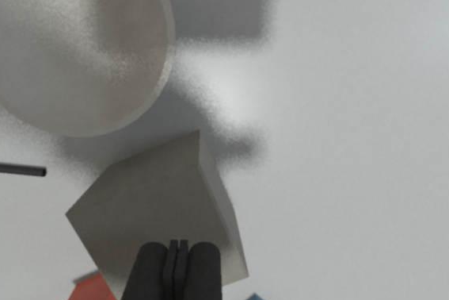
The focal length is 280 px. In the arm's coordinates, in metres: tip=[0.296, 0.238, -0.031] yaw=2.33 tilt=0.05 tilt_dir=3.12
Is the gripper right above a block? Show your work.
Block: at (157, 209)
Spot straight below the gripper: (182, 235)
Error right in the image ~ -0.008 m
Error up in the image ~ 0.010 m
Image right, in the arm's axes = (cos(yaw), sin(yaw)) = (cos(2.33), sin(2.33)) = (-0.688, 0.725)
Image up, in the arm's axes = (-sin(yaw), cos(yaw)) = (-0.725, -0.688)
Move = error right * image right + error up * image up = -0.008 * (-0.688, 0.725) + 0.010 * (-0.725, -0.688) = (-0.002, -0.013) m
New position = tip + move = (0.296, 0.238) + (-0.002, -0.013) = (0.294, 0.225) m
Length of the move = sqrt((-0.002)**2 + (-0.013)**2) = 0.013 m
Lined up (within 0.02 m)? 0.013 < 0.02, so yes
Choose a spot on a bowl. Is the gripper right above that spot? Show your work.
Bowl: at (66, 25)
Spot straight below the gripper: (182, 235)
Error right in the image ~ -0.052 m
Error up in the image ~ 0.076 m
Image right, in the arm's axes = (cos(yaw), sin(yaw)) = (cos(2.33), sin(2.33)) = (-0.688, 0.725)
Image up, in the arm's axes = (-sin(yaw), cos(yaw)) = (-0.725, -0.688)
Move = error right * image right + error up * image up = -0.052 * (-0.688, 0.725) + 0.076 * (-0.725, -0.688) = (-0.019, -0.090) m
New position = tip + move = (0.296, 0.238) + (-0.019, -0.090) = (0.277, 0.148) m
Length of the move = sqrt((-0.019)**2 + (-0.090)**2) = 0.092 m
Lined up (within 0.02 m)? 0.092 >= 0.02, so no
